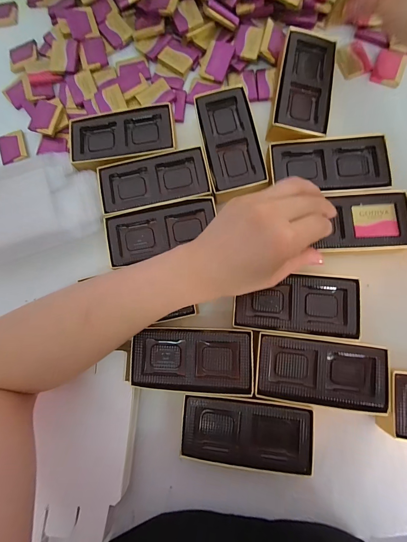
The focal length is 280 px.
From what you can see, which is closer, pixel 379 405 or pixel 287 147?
pixel 379 405

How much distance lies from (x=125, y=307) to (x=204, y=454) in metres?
0.150

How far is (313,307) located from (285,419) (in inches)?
4.08

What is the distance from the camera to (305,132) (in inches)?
11.09

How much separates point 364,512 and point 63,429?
298mm

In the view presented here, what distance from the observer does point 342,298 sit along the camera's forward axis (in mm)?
260

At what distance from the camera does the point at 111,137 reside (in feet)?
0.999

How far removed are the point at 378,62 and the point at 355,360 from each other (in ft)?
1.096

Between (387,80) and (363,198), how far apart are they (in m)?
0.159

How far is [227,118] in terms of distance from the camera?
30.0 centimetres

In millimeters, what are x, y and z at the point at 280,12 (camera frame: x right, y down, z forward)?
(91, -306, 327)

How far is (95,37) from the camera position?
34.1 centimetres

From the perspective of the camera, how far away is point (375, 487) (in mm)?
258

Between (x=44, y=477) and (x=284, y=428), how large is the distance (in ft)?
0.749

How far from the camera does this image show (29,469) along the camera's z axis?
206 millimetres

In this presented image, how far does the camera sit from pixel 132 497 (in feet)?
0.895

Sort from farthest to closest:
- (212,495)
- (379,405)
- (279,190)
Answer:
(212,495) > (379,405) > (279,190)

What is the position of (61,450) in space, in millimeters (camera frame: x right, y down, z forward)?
(-141, 178, 275)

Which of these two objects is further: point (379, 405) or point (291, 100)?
point (291, 100)

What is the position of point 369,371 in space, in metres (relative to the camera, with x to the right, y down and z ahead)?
(0.149, 0.090, 0.249)

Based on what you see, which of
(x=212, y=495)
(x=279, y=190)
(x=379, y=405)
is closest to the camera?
(x=279, y=190)

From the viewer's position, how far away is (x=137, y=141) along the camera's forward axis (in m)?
0.301

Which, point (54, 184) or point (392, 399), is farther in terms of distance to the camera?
point (54, 184)
